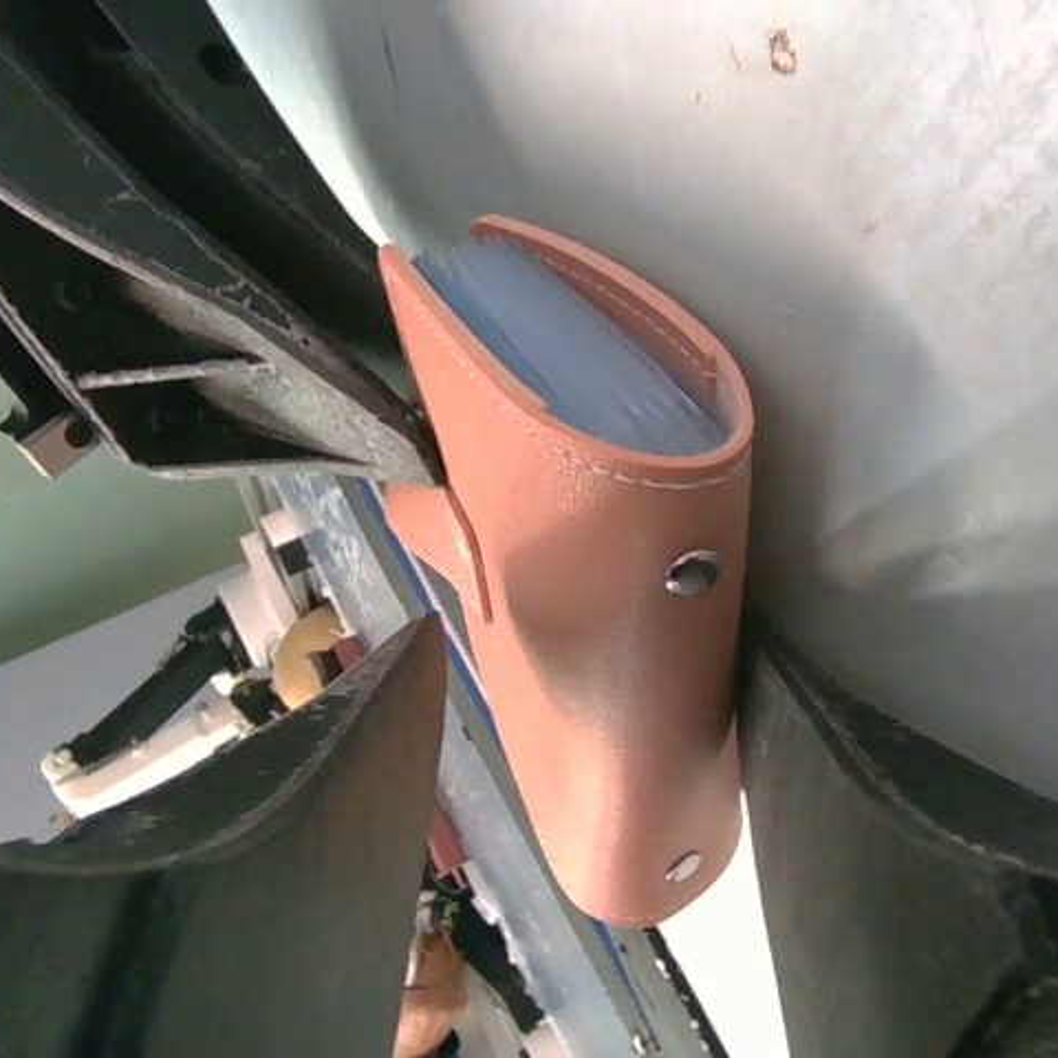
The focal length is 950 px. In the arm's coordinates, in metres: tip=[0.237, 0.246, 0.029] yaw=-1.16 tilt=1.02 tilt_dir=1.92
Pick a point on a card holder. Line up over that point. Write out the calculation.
Card holder: pixel (583, 534)
Spot straight below the gripper: (590, 637)
Offset right in the image: about 0.008 m
Offset up in the image: about 0.035 m
Image right, in the arm's axes = (cos(yaw), sin(yaw)) = (cos(-1.16), sin(-1.16)) = (0.399, -0.917)
Image up, in the arm's axes = (-sin(yaw), cos(yaw)) = (0.917, 0.399)
Move = offset right * image right + offset up * image up = 0.008 * (0.399, -0.917) + 0.035 * (0.917, 0.399) = (0.035, 0.007) m
Target = tip + move = (0.237, 0.246) + (0.035, 0.007) = (0.272, 0.253) m
Distance to move = sqrt(0.035^2 + 0.007^2) = 0.036 m
Lined up before the move (within 0.02 m)? 0.036 >= 0.02, so no
